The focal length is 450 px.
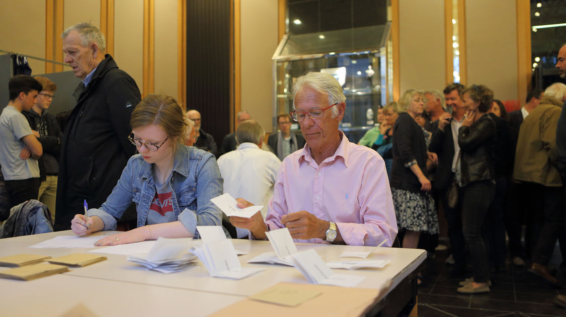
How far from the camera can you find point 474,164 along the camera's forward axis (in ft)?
12.0

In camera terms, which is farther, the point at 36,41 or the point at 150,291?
the point at 36,41

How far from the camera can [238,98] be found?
7688 millimetres

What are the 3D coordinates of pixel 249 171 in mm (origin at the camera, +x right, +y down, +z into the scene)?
(-262, 101, 3588)

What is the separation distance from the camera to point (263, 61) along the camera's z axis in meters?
7.66

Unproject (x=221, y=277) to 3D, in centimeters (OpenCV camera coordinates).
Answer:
(-17, 34, 128)

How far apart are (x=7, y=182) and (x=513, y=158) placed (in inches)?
193

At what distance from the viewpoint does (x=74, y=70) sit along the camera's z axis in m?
2.90

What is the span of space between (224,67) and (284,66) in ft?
4.08

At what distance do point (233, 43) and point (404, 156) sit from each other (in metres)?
4.64

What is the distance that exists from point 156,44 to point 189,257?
23.2 ft

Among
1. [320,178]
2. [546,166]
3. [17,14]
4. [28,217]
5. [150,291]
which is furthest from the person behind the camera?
[17,14]

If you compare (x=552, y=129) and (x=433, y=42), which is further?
(x=433, y=42)

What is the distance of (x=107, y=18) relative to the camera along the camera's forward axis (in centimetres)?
697

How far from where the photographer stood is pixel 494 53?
6.34 meters

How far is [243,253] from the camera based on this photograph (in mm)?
1615

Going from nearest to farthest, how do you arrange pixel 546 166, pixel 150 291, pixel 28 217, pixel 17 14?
pixel 150 291, pixel 28 217, pixel 546 166, pixel 17 14

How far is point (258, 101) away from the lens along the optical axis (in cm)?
762

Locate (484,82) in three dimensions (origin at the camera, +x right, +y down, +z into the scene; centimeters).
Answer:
(281, -106, 634)

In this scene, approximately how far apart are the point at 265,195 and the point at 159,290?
2.47 m

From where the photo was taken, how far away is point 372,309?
104 cm

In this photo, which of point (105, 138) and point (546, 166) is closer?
point (105, 138)

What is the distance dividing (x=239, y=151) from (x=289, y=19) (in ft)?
14.6
